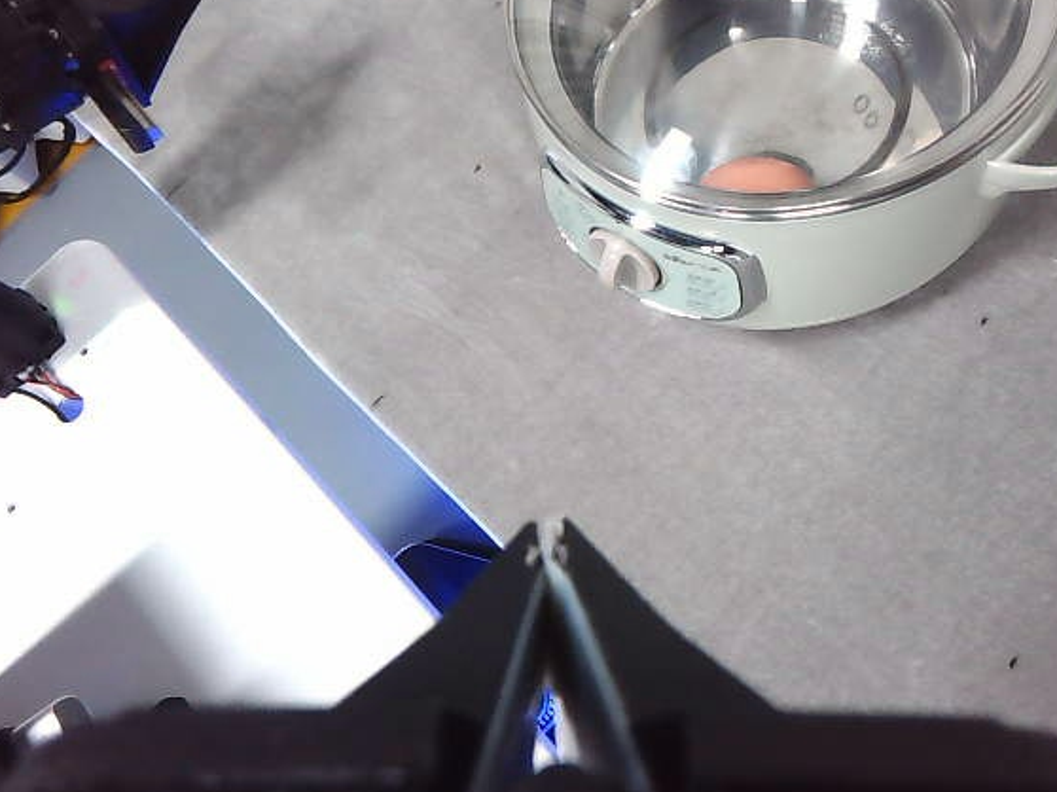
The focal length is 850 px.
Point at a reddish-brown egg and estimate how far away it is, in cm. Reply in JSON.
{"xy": [760, 175], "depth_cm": 45.2}
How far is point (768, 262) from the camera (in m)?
0.364
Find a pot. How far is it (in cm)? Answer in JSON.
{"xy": [819, 249], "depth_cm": 35.4}
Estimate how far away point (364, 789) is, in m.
0.052
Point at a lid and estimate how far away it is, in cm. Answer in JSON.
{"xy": [800, 40], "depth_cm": 47.5}
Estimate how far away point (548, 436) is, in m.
0.468
